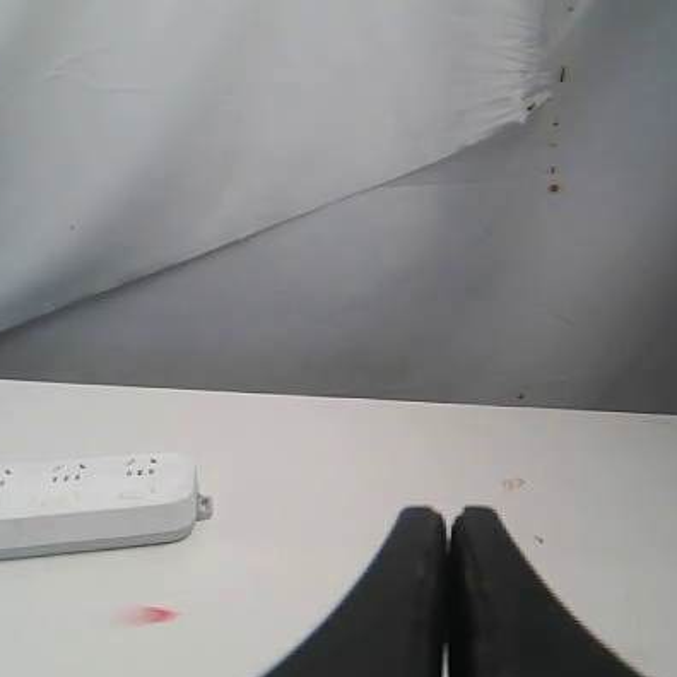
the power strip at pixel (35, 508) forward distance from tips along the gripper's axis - 33.7 cm
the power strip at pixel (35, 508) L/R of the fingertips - left
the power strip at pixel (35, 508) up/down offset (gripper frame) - down 17.1 cm
